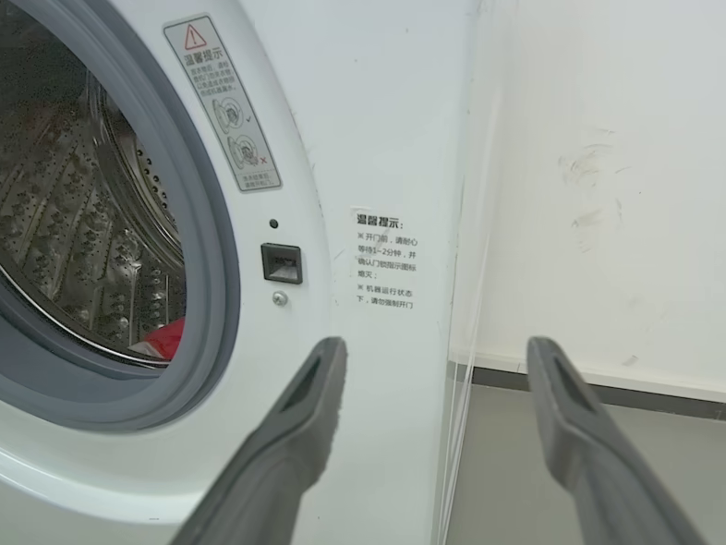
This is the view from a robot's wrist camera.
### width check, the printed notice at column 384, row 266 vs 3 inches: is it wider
No.

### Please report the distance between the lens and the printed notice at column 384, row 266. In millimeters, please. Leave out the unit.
221

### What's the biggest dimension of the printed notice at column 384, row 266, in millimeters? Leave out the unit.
47

